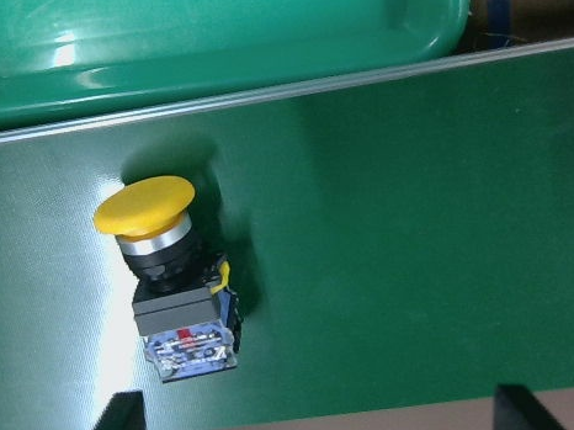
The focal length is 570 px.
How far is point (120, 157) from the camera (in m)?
0.23
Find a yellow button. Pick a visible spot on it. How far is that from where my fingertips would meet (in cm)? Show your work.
Where the fingertips would meet: at (315, 401), depth ≈ 16.0 cm
Yellow button: at (145, 207), depth ≈ 20.3 cm
Forward = object depth - fingertip depth = 20.3 - 16.0 = 4.3 cm
Right of the fingertips ≈ -5.7 cm
Down from the fingertips ≈ -5.3 cm
Straight-line distance = √(forward² + right² + down²) = √(4.3² + (-5.7)² + (-5.3)²) = 8.9 cm
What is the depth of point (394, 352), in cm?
25.1
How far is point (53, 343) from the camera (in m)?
0.26
